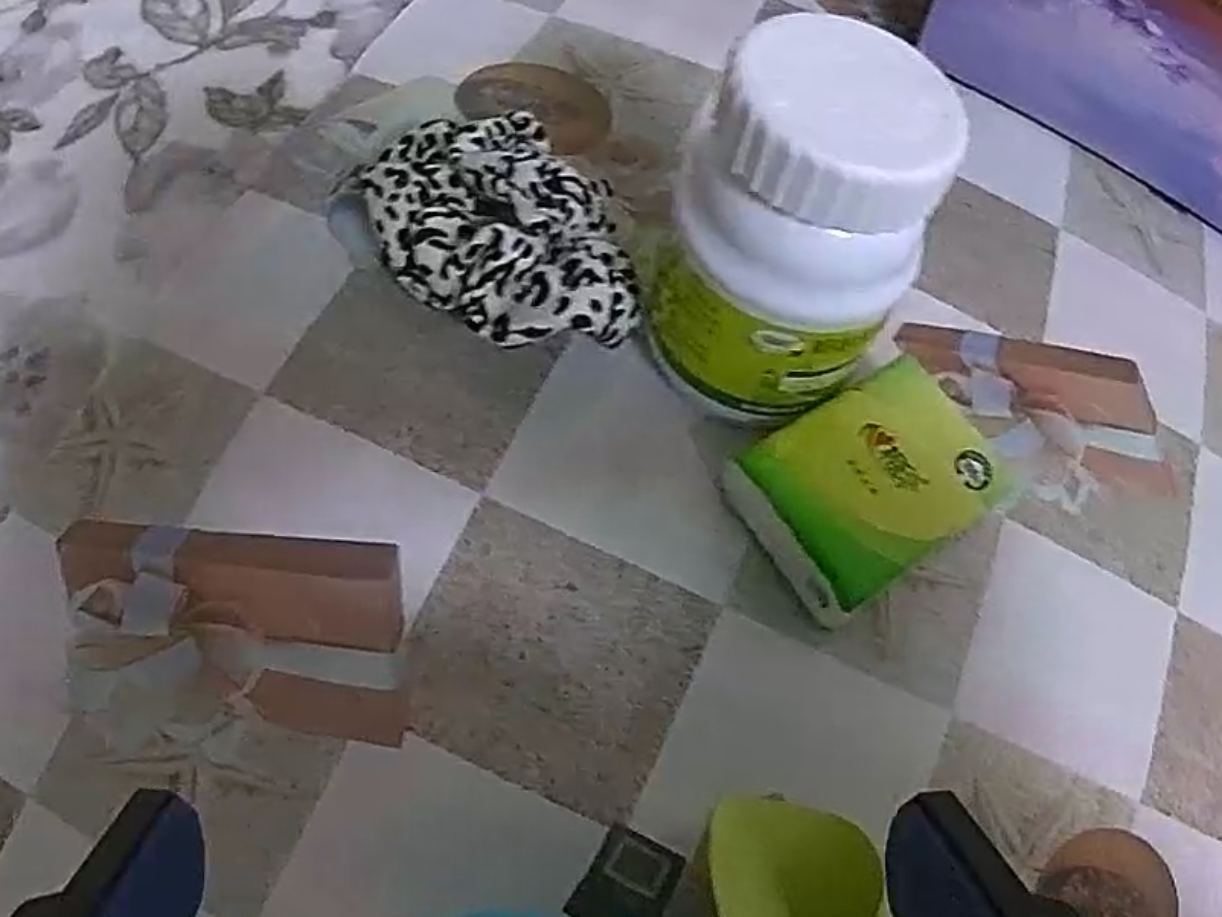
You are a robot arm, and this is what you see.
**In the robot's view, is the black-and-white scrunchie wider than 10 centimetres? Format: JSON**
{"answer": false}

**which way does the yellow-green cloth seen at (800, 899) need to move to get to the black-and-white scrunchie? left or right? Format: JSON**
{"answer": "left"}

**To reach the black-and-white scrunchie, which way would the green packet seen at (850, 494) need to slide across the image, right or left? Format: JSON**
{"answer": "left"}

**Quick one: the green packet narrower than 2.7 centimetres? Format: JSON**
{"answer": false}

**Answer down or up: on screen, which way is the yellow-green cloth seen at (800, 899) from the black-and-white scrunchie? Format: JSON**
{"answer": "down"}

**The green packet remains still. In the picture, must the yellow-green cloth seen at (800, 899) travel down or up to get to it? Format: JSON**
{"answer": "up"}

